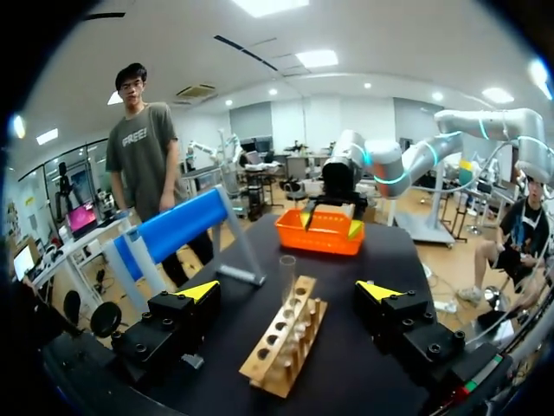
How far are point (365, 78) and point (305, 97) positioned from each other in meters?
2.240

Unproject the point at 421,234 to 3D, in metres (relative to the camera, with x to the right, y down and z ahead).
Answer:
(1.650, 0.216, 1.805)

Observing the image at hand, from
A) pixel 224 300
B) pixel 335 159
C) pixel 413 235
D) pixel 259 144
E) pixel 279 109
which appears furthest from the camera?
pixel 259 144

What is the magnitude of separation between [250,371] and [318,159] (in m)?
4.205

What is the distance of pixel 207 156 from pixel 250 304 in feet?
18.046

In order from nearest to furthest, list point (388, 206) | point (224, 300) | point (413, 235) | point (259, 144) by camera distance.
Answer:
1. point (224, 300)
2. point (413, 235)
3. point (388, 206)
4. point (259, 144)

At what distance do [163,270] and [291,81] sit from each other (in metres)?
4.170

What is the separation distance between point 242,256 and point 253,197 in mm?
2447

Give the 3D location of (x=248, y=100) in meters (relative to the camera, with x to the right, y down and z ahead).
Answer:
(-1.114, -3.406, 4.517)

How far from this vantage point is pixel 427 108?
3372 mm

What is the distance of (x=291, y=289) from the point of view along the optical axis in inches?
9.99

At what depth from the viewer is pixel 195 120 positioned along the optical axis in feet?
14.550

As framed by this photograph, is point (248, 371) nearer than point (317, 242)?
Yes

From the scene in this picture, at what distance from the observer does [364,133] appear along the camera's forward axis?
4397 mm

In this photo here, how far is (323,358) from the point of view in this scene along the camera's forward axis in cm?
26.7

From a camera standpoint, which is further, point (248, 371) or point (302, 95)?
point (302, 95)

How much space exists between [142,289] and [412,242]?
7.182 feet

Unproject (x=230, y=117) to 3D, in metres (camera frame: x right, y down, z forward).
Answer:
(-1.952, -3.496, 5.600)

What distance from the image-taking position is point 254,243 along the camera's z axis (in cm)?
67.2

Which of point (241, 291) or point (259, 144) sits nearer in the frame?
point (241, 291)

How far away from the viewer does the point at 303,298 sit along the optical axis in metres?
0.321

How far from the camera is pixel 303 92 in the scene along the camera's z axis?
13.620 feet

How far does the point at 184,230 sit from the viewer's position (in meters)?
0.298
